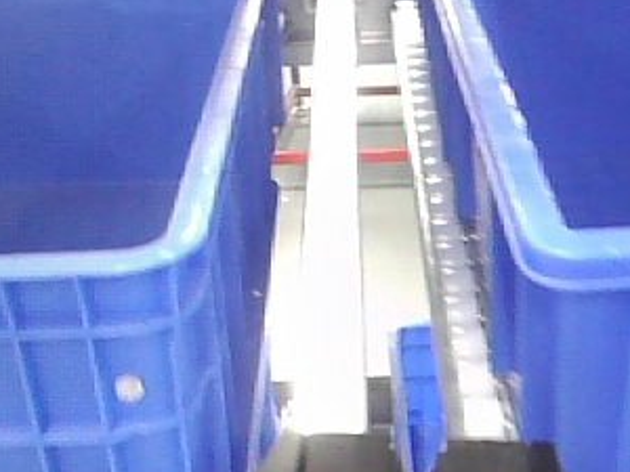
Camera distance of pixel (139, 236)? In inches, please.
About 29.7 in.
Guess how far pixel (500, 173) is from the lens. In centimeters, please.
About 43.2 cm.
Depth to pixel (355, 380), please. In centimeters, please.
About 52.6 cm.
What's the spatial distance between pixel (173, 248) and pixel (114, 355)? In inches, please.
About 2.0 in.
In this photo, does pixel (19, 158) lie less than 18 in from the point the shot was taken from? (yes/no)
No.
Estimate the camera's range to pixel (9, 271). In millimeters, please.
About 384 mm.
